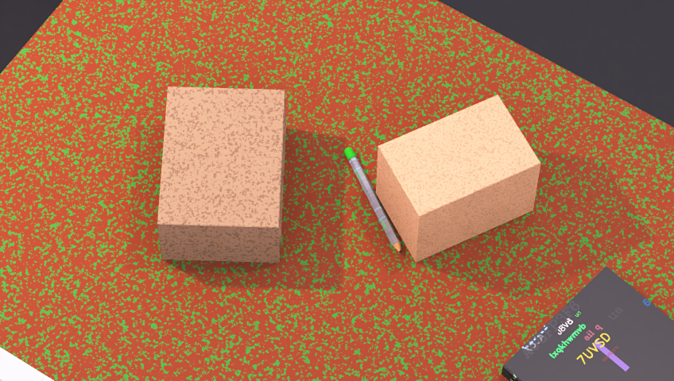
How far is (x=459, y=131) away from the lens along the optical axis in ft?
7.477

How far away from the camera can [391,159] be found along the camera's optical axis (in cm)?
226.3

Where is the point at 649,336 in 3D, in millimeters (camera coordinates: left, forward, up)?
(-302, 2258, -141)

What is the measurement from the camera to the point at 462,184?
225.0cm

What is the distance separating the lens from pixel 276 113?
2.313 meters

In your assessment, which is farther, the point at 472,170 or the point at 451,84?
the point at 451,84

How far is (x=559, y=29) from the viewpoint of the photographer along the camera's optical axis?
3314 mm

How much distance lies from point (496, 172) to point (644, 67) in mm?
1076

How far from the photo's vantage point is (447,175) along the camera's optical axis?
2.254m

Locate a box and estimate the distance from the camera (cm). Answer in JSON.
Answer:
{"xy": [222, 175], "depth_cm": 227.8}

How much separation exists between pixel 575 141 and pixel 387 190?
0.707 ft

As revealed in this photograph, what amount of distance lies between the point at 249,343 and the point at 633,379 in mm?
371

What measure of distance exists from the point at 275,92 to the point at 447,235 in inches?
8.77

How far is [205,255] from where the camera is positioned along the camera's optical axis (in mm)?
2305

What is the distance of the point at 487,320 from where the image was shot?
90.01 inches

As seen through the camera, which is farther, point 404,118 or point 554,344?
point 404,118

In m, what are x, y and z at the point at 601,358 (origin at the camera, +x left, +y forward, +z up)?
(-0.254, 2.246, -0.161)
